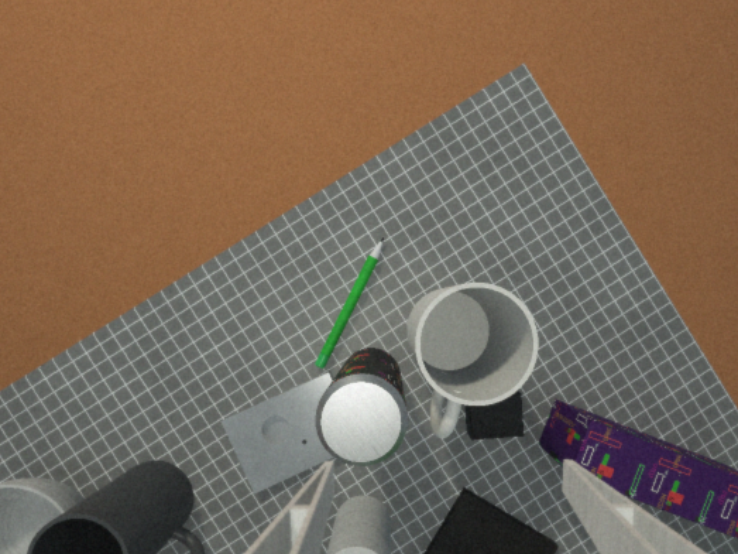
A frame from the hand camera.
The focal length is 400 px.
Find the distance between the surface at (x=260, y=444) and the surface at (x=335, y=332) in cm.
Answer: 11.7
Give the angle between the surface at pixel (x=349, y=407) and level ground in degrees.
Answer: 0
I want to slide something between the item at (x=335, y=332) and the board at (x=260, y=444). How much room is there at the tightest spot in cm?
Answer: 0.4
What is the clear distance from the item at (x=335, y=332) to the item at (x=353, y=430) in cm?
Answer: 1.4
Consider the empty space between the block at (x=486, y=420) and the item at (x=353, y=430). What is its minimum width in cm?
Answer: 5.8
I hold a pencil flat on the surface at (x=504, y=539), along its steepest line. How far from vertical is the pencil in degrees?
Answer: 90
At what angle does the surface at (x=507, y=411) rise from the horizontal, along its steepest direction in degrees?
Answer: 0
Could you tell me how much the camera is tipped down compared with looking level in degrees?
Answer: 86
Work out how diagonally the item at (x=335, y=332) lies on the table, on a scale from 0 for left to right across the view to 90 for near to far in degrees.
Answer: 63
